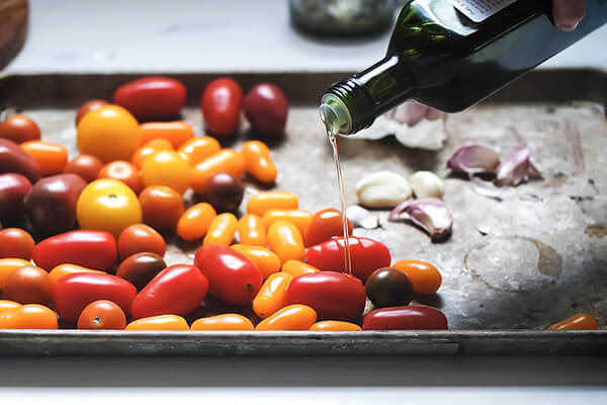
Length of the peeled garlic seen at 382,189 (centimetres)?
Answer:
2.8 cm
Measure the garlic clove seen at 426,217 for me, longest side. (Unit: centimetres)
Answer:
3.1 cm
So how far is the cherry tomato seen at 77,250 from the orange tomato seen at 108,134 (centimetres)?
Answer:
9.8 cm
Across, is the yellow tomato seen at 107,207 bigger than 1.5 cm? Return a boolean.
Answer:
true
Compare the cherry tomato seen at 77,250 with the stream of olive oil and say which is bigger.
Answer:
the stream of olive oil
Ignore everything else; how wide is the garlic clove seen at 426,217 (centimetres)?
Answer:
1.6 cm
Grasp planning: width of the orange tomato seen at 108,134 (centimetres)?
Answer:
3.4 cm
